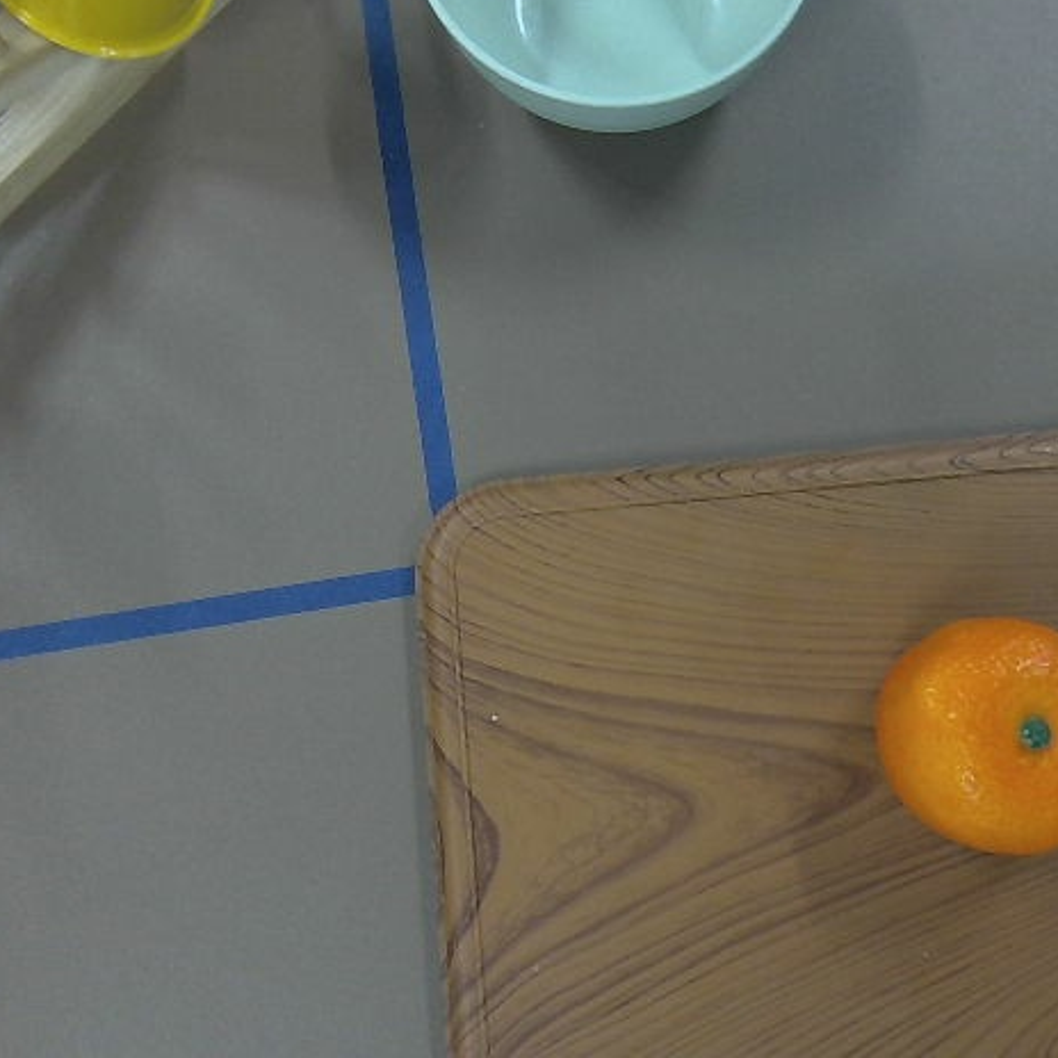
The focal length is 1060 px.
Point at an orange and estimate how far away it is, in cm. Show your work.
Pixel: (1004, 735)
Endpoints: (1003, 619), (1003, 853)
Span in pixels = 853 - 619 = 234 px
True span ≈ 6.8 cm
Depth = focal length · true span / span in pixels = 1060 · 6.8 / 234 = 30.8 cm
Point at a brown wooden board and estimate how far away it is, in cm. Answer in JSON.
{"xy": [698, 851], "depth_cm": 33.9}
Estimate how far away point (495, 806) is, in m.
0.34
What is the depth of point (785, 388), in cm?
38.2
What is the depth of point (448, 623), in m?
0.35
